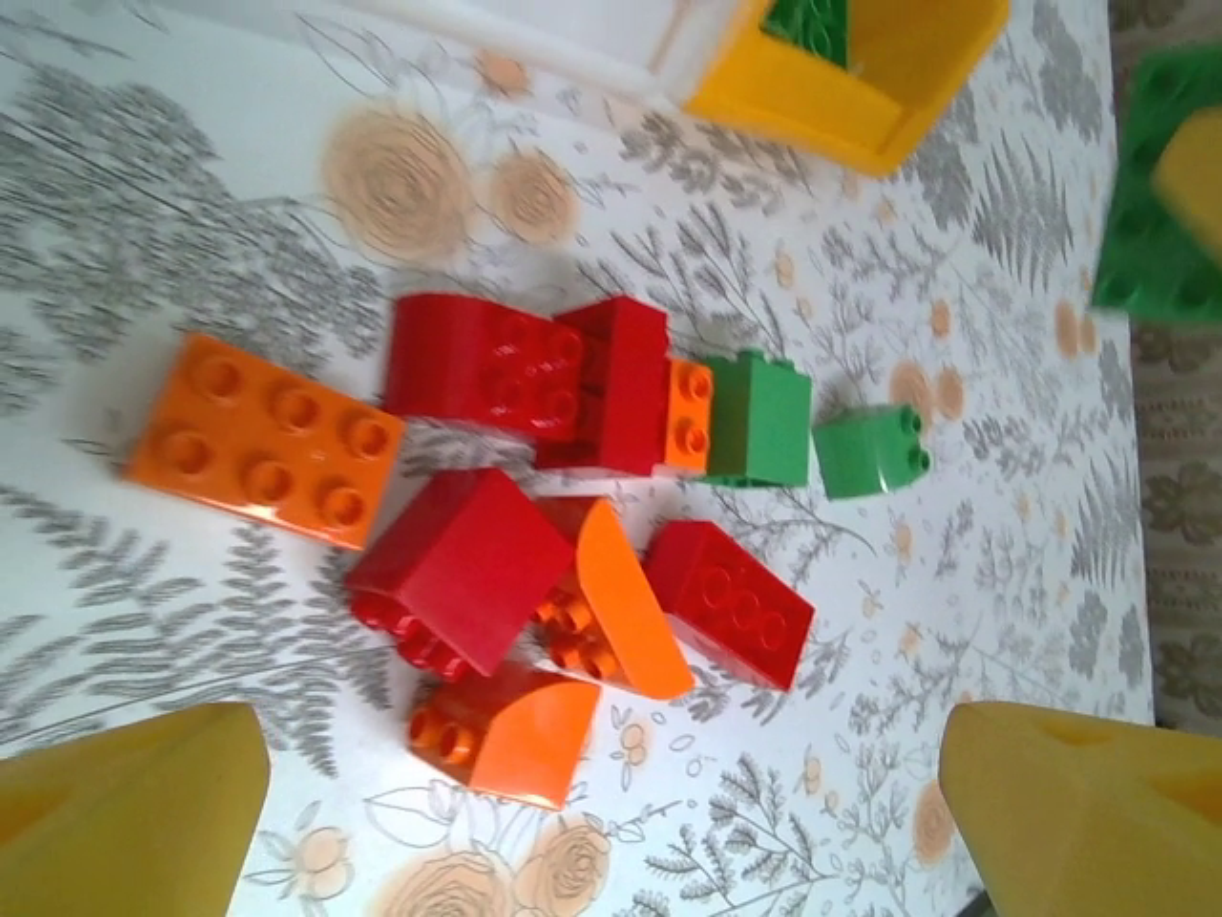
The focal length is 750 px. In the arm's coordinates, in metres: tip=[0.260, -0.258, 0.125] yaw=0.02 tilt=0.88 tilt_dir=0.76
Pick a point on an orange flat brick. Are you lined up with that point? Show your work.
Orange flat brick: pixel (268, 444)
Spot straight below the gripper: (323, 640)
Offset right in the image: about -0.019 m
Offset up in the image: about 0.044 m
Image right, in the arm's axes = (cos(yaw), sin(yaw)) = (cos(0.02), sin(0.02)) = (1.000, 0.020)
Image up, in the arm's axes = (-sin(yaw), cos(yaw)) = (-0.020, 1.000)
Move = offset right * image right + offset up * image up = -0.019 * (1.000, 0.020) + 0.044 * (-0.020, 1.000) = (-0.020, 0.044) m
Goal = tip + move = (0.260, -0.258) + (-0.020, 0.044) = (0.240, -0.214) m
Length of the move = sqrt((-0.020)^2 + 0.044^2) = 0.048 m
Lined up (within 0.02 m)? 0.048 >= 0.02, so no
